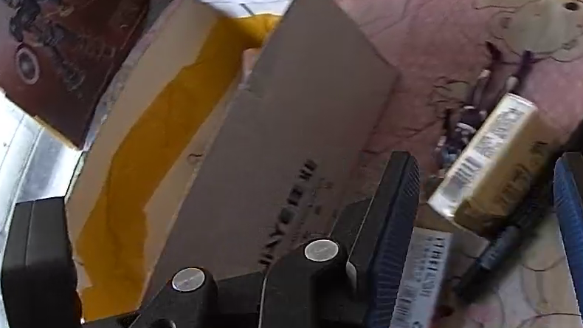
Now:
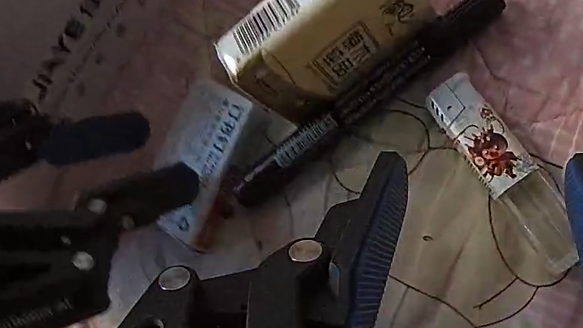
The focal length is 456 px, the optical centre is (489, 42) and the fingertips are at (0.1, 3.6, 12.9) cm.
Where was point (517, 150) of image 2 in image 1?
out of view
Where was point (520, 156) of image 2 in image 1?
out of view
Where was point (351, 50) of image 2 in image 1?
[516, 182]
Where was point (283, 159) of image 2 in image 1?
[488, 263]
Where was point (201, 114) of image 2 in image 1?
[414, 250]
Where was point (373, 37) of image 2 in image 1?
[527, 170]
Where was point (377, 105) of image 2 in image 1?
[541, 211]
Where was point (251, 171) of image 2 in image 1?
[457, 278]
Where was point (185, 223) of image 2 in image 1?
[418, 325]
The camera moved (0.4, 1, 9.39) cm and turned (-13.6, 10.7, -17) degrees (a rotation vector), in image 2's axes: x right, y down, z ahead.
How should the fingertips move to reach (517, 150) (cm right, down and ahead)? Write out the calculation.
In image 1: out of view, so can't triangulate
Depth: about 15.7 cm
Right of the camera = (x - centre x) * depth / focal length = (517 - 489) * 15.7 / 456 = 1.0 cm
Down from the camera = (y - centre y) * depth / focal length = (150 - 42) * 15.7 / 456 = 3.7 cm
From the fingertips = (right, down, depth) - fingertips = (1.0, 3.7, 15.7) - (0.1, 3.6, 12.9) = (0.9, 0.1, 2.8) cm
Between the fingers? no
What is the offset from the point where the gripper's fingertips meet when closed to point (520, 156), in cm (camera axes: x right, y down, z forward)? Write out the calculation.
In image 1: out of view, so can't triangulate
Depth: about 15.5 cm
Right of the camera = (x - centre x) * depth / focal length = (520 - 489) * 15.5 / 456 = 1.1 cm
Down from the camera = (y - centre y) * depth / focal length = (156 - 42) * 15.5 / 456 = 3.9 cm
From the fingertips = (right, down, depth) - fingertips = (1.1, 3.9, 15.5) - (0.1, 3.6, 12.9) = (1.0, 0.3, 2.6) cm
Between the fingers? no
